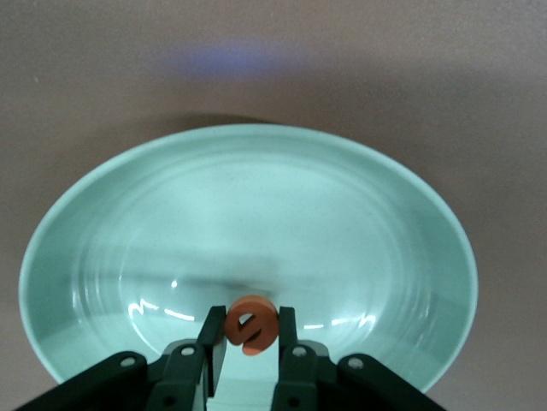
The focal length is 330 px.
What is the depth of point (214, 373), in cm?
12.8
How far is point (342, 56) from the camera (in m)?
0.120
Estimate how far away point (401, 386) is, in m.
0.098
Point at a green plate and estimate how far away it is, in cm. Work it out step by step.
Position in the image: (103, 215)
Edge pixels: (26, 249), (474, 261)
Apparent span = sqrt((474 - 26)^2 + (261 - 249)^2) = 448 px
Physical span: about 17.2 cm
Depth = focal length * physical span / apparent span = 330 * 17.2 / 448 = 12.7 cm
